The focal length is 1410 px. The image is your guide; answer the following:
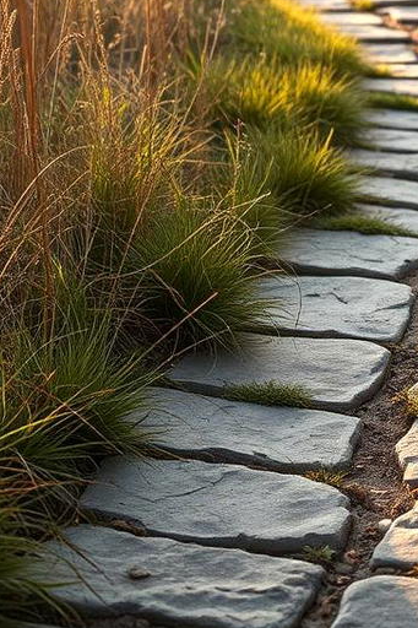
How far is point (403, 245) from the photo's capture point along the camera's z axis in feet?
12.0

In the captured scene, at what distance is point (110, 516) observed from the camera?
7.75 ft

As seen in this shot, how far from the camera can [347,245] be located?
3.66 m

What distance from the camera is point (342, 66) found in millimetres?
5145

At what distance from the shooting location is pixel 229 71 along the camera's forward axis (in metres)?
4.29

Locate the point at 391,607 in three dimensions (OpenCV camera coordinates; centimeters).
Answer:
(27, 43, 211)

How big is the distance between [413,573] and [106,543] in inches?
19.1

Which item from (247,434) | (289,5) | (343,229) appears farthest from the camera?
(289,5)

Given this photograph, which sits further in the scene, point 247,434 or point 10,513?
point 247,434

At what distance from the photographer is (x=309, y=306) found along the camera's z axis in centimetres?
326

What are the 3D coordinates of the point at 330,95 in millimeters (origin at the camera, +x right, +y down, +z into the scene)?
(389, -702, 4466)

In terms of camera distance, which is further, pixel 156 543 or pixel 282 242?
pixel 282 242

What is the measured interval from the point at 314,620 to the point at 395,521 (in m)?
0.30

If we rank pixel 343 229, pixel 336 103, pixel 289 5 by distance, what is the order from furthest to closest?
1. pixel 289 5
2. pixel 336 103
3. pixel 343 229

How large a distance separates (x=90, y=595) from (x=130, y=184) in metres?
1.22

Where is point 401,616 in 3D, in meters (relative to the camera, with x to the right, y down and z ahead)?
(0.28, 0.44, 2.08)

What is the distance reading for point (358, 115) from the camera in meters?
4.58

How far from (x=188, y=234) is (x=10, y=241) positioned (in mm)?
493

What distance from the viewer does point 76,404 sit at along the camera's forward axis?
247 centimetres

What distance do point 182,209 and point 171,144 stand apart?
261mm

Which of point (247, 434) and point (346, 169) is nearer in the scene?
point (247, 434)

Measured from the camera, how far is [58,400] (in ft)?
8.00

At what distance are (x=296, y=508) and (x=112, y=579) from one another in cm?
39
